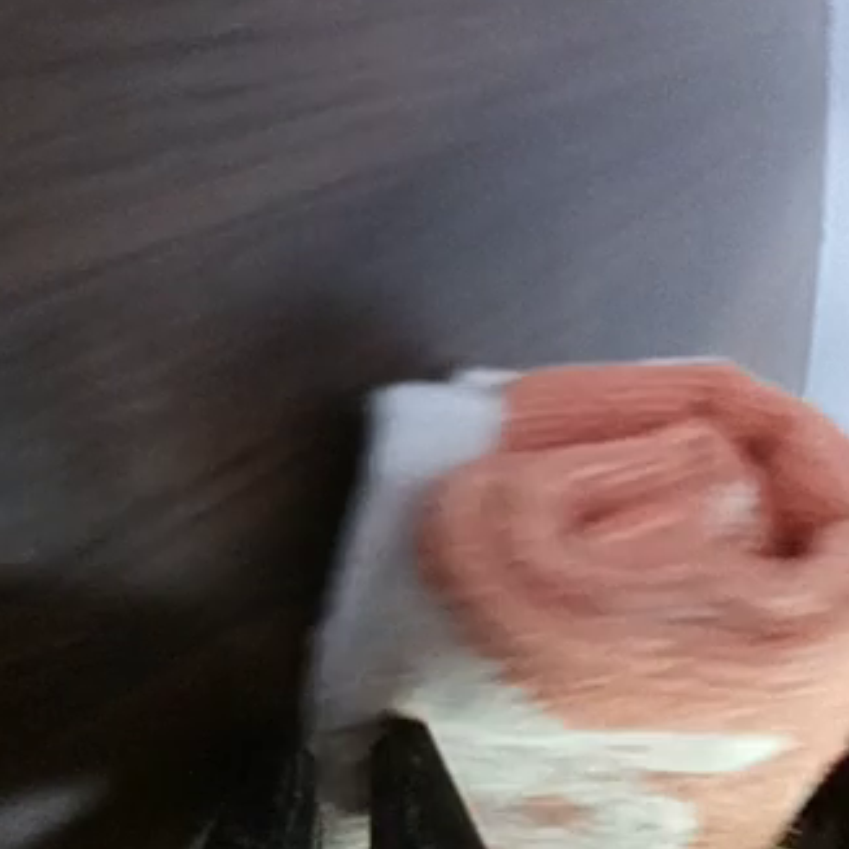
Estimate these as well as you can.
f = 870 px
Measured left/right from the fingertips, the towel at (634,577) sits 1.2in to the right.
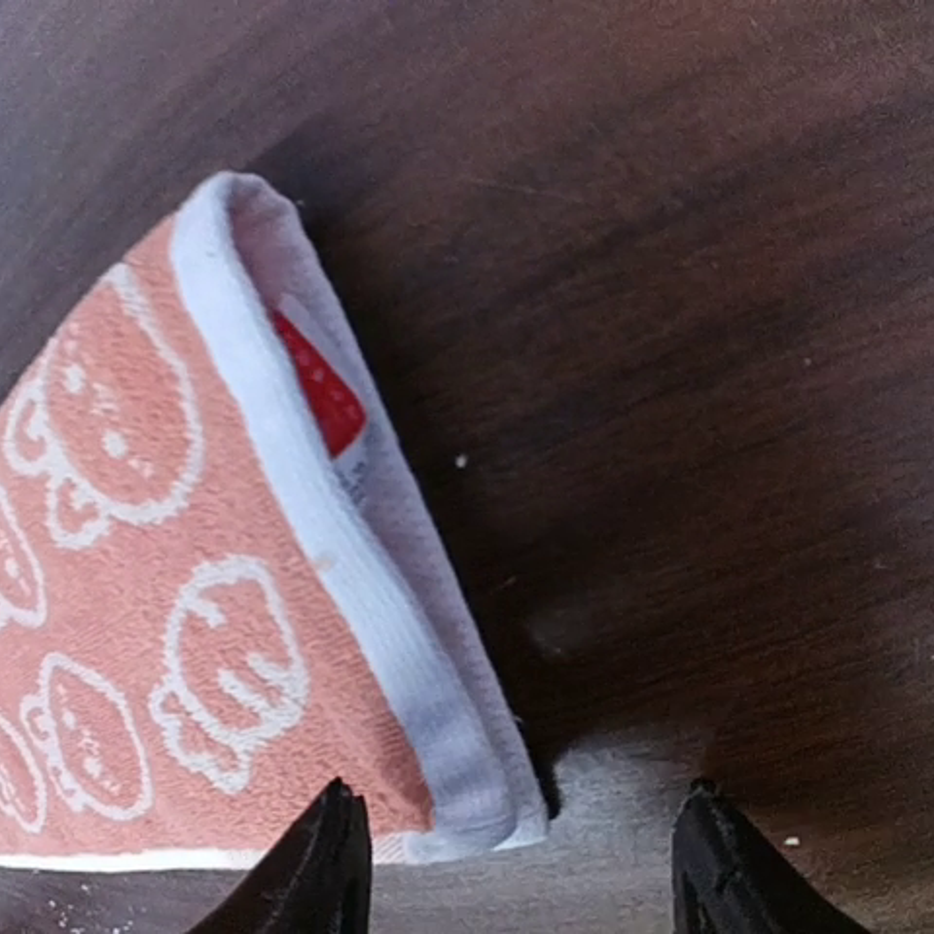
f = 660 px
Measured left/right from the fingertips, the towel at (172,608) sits 2.6in to the left.
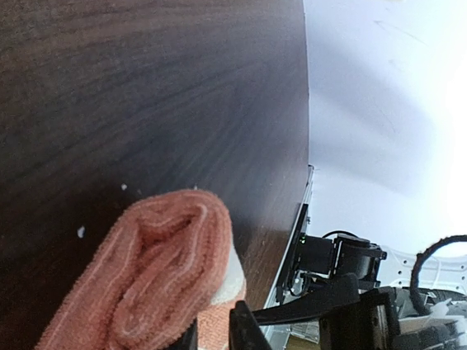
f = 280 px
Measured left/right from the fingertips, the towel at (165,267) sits 0.5in to the left.
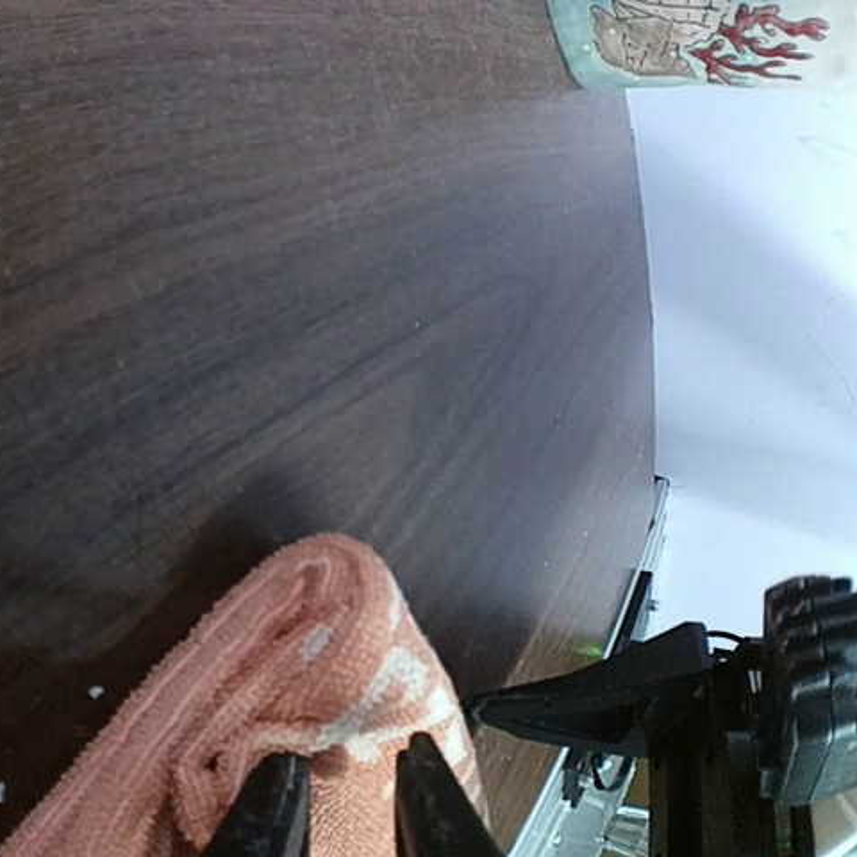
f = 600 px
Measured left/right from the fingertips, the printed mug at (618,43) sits 4.5in to the right.
